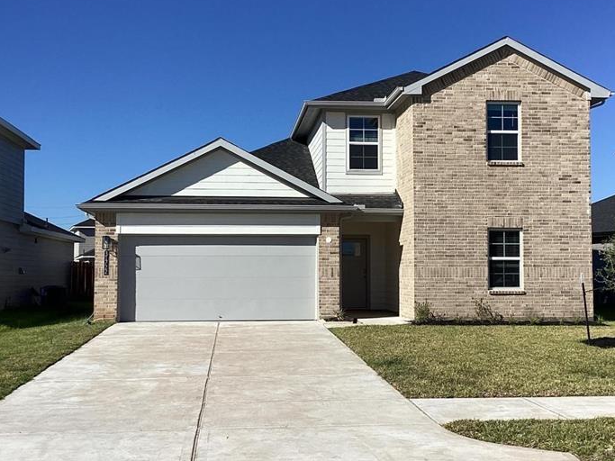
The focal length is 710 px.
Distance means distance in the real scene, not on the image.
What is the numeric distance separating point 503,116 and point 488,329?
5775 millimetres

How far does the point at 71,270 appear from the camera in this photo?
32.0 meters

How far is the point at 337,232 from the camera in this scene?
18461 millimetres

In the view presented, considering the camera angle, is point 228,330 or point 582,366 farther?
point 228,330

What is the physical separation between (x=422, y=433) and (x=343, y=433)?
2.68 ft

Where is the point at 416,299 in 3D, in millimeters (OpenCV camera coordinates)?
(2743, 1733, 17875)

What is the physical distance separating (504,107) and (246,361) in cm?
1066

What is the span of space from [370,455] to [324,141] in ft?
46.6

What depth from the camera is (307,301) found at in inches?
730

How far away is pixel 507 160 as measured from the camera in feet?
60.7

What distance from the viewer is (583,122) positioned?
18.6 meters

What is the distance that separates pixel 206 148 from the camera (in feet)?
60.3

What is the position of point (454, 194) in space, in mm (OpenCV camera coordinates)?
(3746, -908, 18118)

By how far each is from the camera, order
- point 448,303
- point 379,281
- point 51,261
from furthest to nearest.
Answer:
point 51,261 > point 379,281 > point 448,303

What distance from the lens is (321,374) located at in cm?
1078

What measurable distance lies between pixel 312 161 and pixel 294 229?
495cm

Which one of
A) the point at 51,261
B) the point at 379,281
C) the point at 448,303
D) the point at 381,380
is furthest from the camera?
the point at 51,261

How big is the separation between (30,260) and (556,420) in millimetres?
22147

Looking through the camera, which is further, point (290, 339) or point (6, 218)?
point (6, 218)

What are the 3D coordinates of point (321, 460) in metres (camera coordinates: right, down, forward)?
(0.12, 2.07, 6.40)

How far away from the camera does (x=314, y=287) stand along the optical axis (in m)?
18.5

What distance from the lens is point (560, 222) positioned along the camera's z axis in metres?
18.4

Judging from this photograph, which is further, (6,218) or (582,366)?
(6,218)
